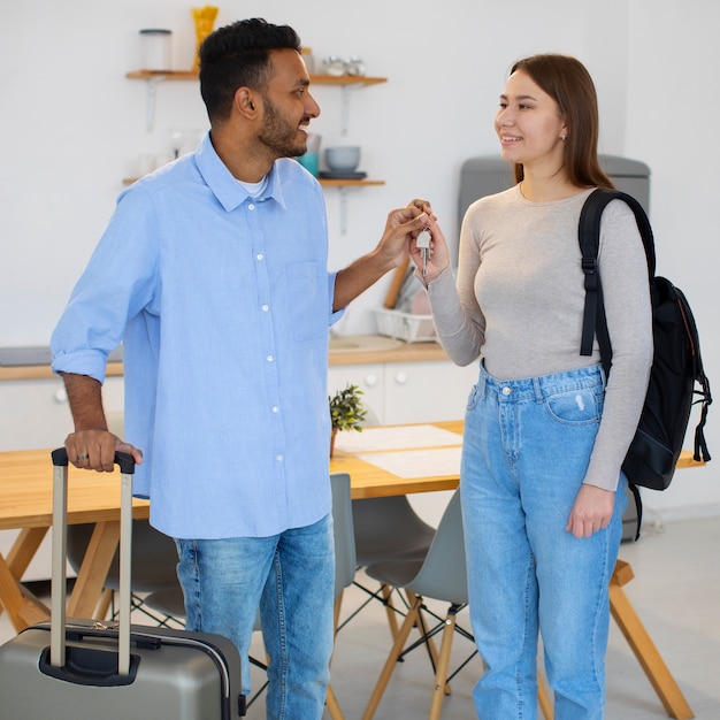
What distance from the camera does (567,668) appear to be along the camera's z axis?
7.57ft

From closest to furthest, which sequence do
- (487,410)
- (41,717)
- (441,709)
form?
(41,717), (487,410), (441,709)

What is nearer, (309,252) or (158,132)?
(309,252)

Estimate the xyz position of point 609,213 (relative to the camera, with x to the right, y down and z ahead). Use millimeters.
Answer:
(476, -280, 2205)

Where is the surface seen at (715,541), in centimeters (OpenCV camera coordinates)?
(156, 79, 505)

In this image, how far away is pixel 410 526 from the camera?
3.52 metres

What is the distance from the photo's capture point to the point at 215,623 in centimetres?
208

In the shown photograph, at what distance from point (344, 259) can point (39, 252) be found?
51.5 inches

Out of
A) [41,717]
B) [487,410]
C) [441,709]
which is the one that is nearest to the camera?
[41,717]

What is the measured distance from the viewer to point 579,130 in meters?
2.29

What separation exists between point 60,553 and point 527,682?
1071mm

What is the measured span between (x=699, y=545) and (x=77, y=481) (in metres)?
3.05

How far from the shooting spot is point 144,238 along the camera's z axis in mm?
2021

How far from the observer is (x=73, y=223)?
466 centimetres

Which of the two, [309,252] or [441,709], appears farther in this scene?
[441,709]

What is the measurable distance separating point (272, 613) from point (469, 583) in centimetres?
46

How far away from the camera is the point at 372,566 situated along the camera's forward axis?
318cm

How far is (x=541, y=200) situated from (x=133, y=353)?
2.86ft

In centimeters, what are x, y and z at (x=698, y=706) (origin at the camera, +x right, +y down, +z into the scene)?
(98, 100, 333)

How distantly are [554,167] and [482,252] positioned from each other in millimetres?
236

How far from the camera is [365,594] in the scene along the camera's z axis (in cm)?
432

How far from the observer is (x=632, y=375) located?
2195mm
